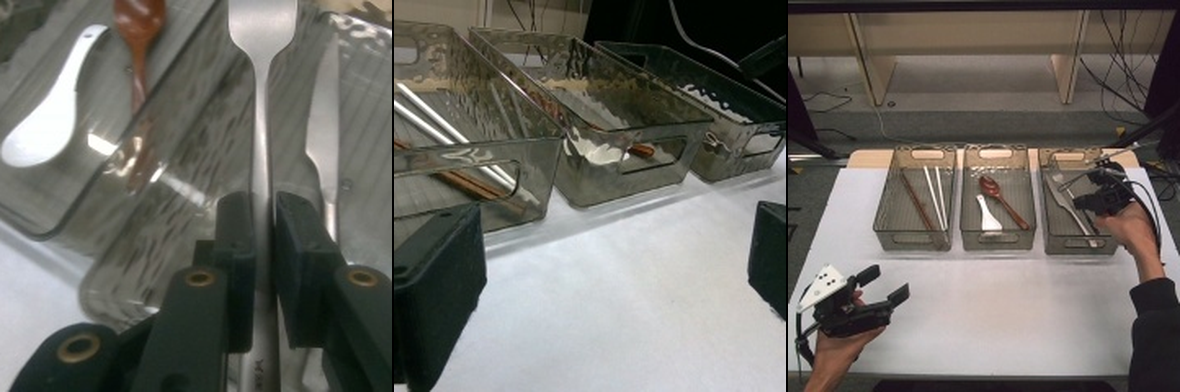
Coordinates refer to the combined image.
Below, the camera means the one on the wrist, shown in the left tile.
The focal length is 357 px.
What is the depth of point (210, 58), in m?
0.21
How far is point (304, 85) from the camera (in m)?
0.25
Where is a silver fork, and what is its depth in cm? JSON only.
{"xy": [260, 123], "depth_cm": 9.3}
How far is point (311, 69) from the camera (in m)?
0.26
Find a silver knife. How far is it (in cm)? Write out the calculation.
Pixel: (324, 123)
Opposite edges: (306, 138), (338, 138)
Size in the image = 338 - 306 = 32 px
True size ≈ 2.1 cm
Distance = focal length · true size / size in the image = 357 · 2.1 / 32 = 23.4 cm
